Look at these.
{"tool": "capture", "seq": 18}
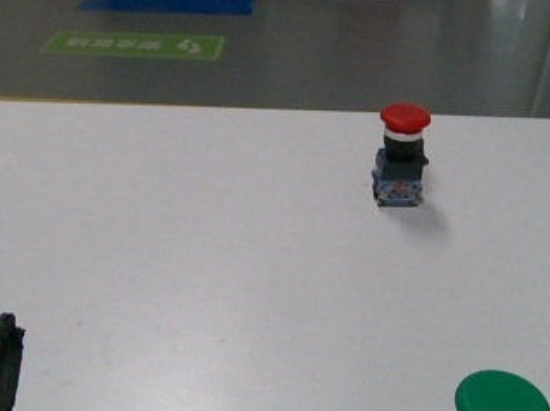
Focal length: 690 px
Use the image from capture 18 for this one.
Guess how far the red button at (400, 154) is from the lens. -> About 520 mm.
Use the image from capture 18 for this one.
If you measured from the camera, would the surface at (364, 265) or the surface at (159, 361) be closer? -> That would be the surface at (159, 361).
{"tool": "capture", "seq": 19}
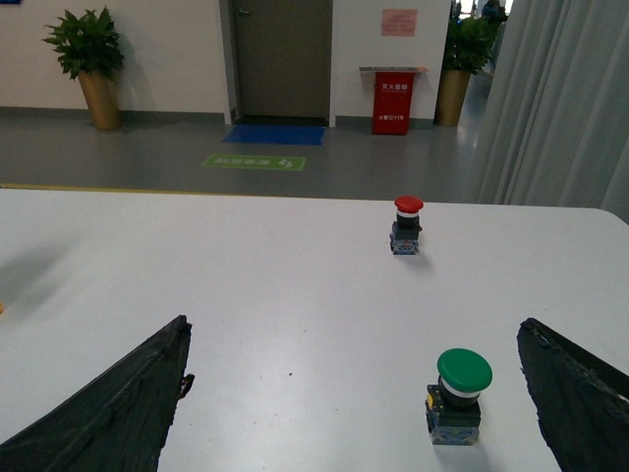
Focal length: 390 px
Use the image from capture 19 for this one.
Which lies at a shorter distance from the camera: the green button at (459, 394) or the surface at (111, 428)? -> the surface at (111, 428)
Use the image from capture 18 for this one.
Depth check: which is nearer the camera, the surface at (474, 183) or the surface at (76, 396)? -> The surface at (76, 396) is closest.
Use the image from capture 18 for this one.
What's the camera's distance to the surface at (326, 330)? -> Somewhere near 423 mm.
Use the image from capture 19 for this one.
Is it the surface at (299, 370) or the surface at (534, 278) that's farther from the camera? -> The surface at (534, 278) is further.
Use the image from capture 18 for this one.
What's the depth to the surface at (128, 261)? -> Looks like 475 mm.
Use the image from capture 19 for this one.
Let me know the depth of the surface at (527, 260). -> I'd estimate 528 mm.
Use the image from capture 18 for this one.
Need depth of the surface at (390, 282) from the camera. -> About 465 mm from the camera.
